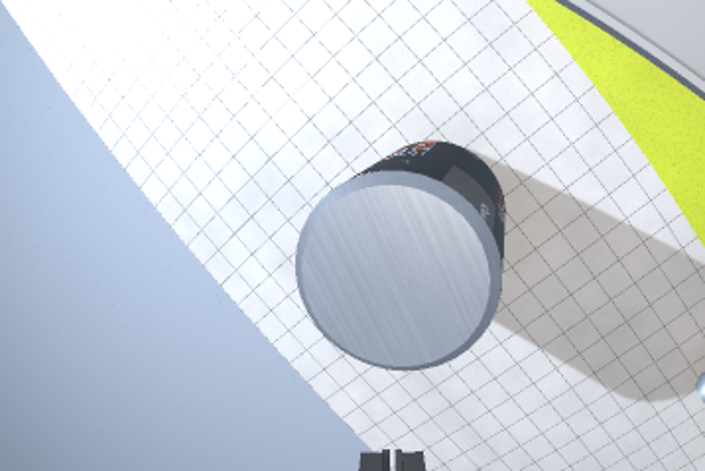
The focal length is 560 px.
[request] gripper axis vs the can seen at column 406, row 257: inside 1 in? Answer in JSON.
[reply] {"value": true}
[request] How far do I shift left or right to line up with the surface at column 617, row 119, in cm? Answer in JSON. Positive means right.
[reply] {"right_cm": 11.4}
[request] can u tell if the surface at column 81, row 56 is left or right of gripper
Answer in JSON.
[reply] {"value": "left"}
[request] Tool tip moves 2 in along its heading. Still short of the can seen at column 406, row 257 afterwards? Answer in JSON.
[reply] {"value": true}
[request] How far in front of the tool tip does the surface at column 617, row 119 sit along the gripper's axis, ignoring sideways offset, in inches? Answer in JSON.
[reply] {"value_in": 7.0}
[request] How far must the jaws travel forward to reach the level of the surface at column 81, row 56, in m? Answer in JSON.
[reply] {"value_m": 0.249}
